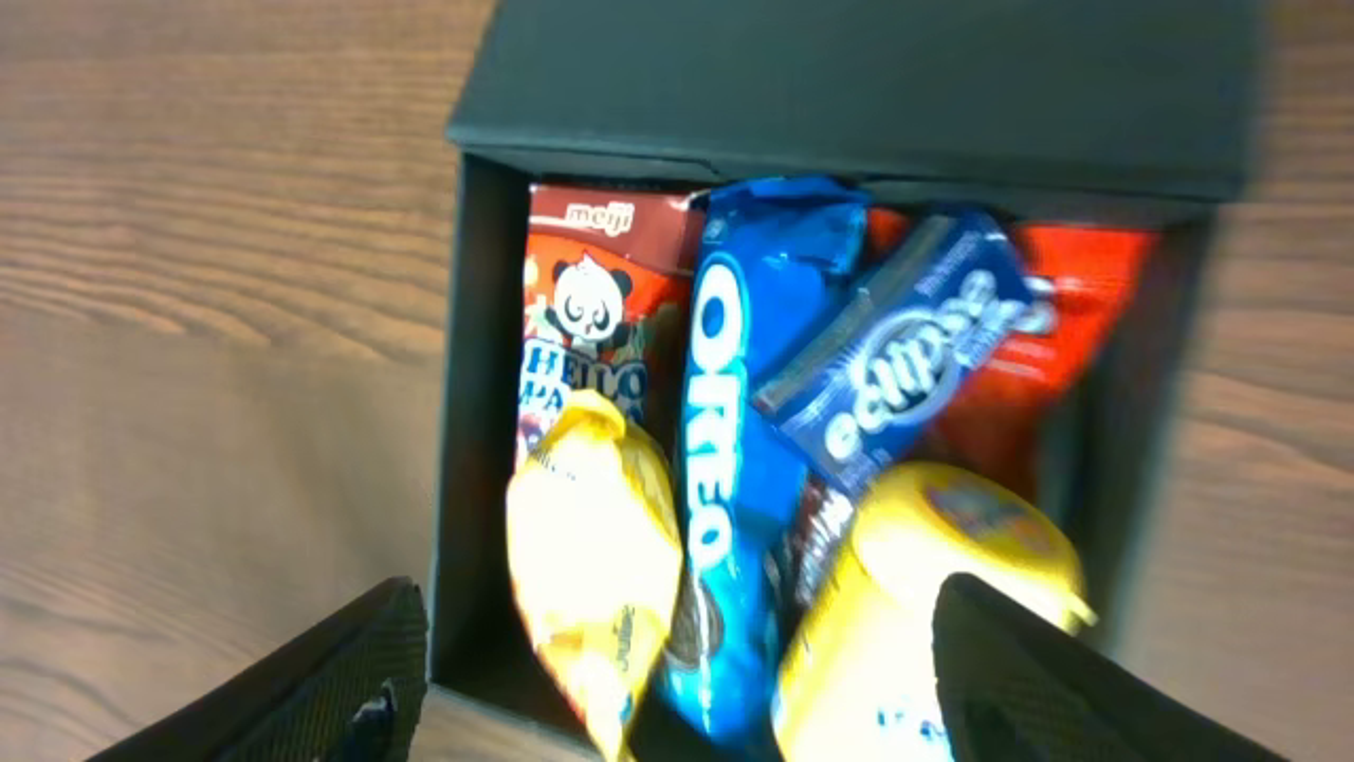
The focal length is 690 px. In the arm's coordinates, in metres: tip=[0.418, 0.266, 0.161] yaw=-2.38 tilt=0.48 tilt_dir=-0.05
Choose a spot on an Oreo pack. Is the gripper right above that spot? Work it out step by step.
Oreo pack: pixel (728, 424)
Where the gripper would land: (803, 468)
Error right in the image ≈ -0.019 m
Error up in the image ≈ 0.014 m
Image right, in the arm's axes = (cos(yaw), sin(yaw)) = (cos(-2.38), sin(-2.38)) = (-0.724, -0.690)
Image up, in the arm's axes = (-sin(yaw), cos(yaw)) = (0.690, -0.724)
Move = error right * image right + error up * image up = -0.019 * (-0.724, -0.690) + 0.014 * (0.690, -0.724) = (0.023, 0.003) m
New position = tip + move = (0.418, 0.266) + (0.023, 0.003) = (0.441, 0.269) m
Distance to move = sqrt(0.023^2 + 0.003^2) = 0.023 m
Lined up (within 0.02 m)? 0.023 >= 0.02, so no
